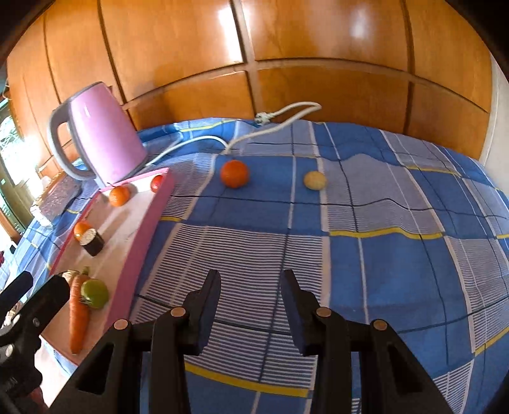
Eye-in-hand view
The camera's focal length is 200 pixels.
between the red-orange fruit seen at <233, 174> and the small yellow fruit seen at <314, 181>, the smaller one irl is the small yellow fruit.
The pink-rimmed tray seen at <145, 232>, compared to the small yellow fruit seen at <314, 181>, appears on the left side in the image.
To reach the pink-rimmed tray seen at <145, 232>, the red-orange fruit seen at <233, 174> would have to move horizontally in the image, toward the left.
